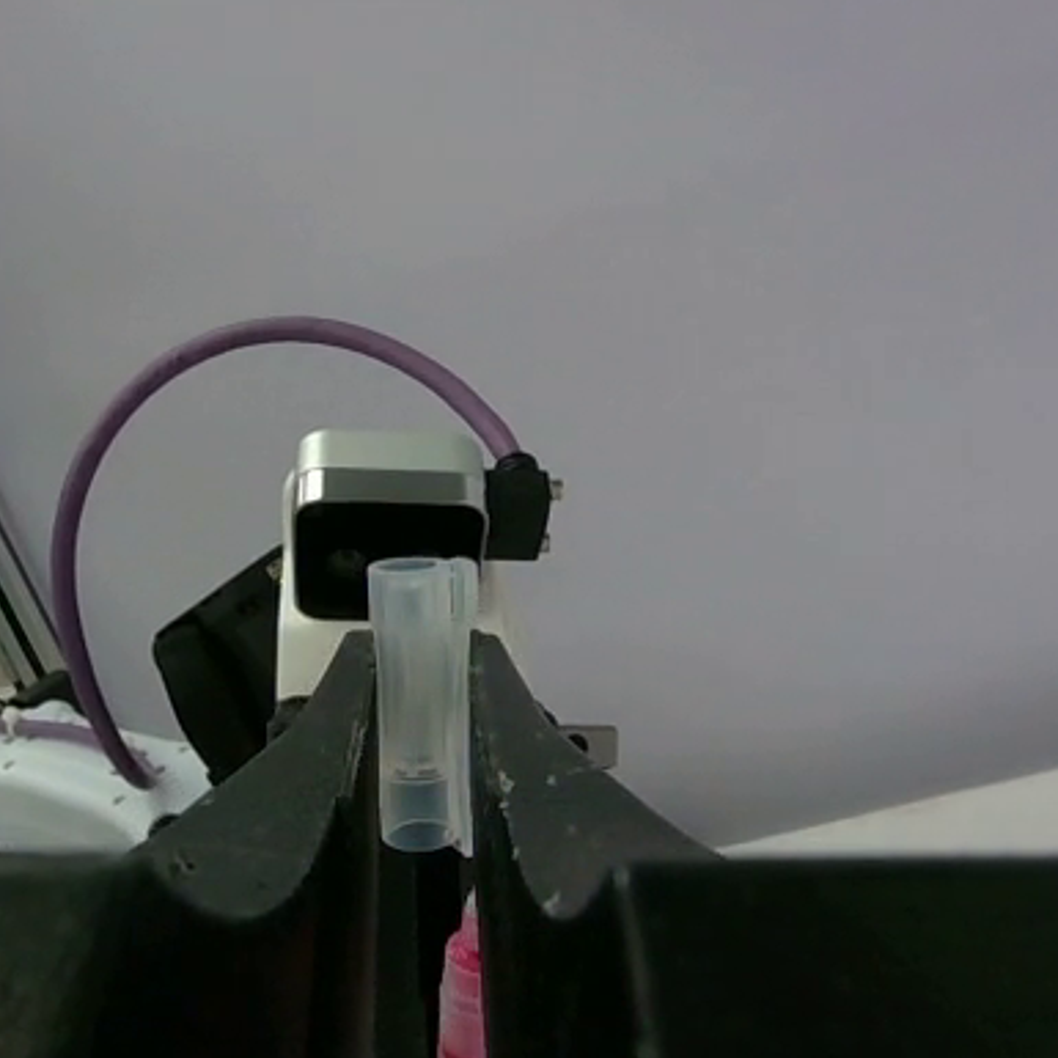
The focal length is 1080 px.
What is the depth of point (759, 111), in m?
0.581
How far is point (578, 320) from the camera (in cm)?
63.0
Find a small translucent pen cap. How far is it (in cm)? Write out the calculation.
Position in the image: (424, 594)
Opposite edges: (423, 559), (423, 850)
Apparent size = 850 − 559 = 291 px
True size ≈ 3.7 cm
Depth = focal length × true size / apparent size = 1080 × 3.7 / 291 = 13.7 cm
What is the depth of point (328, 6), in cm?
58.0
